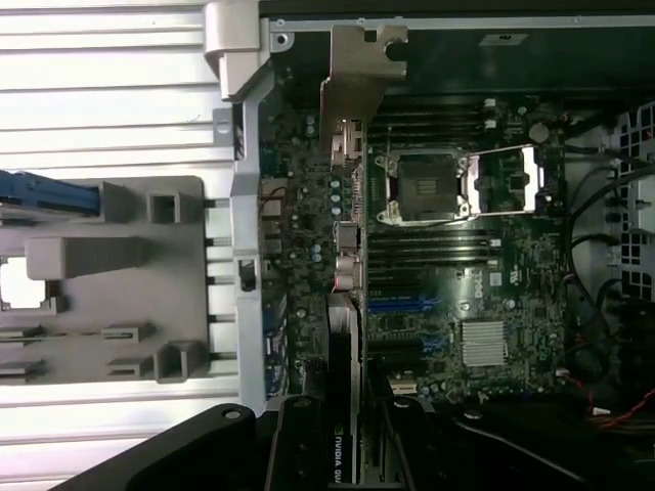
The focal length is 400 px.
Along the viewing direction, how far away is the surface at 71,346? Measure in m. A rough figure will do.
About 0.41 m.
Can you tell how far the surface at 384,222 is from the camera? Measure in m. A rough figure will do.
0.40 m or so.
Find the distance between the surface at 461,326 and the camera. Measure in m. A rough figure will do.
Looks like 0.41 m.
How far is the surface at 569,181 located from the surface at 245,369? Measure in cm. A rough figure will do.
I get 37 cm.
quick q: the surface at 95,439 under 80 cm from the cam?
yes
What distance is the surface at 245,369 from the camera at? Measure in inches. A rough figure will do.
Looks like 10 in.
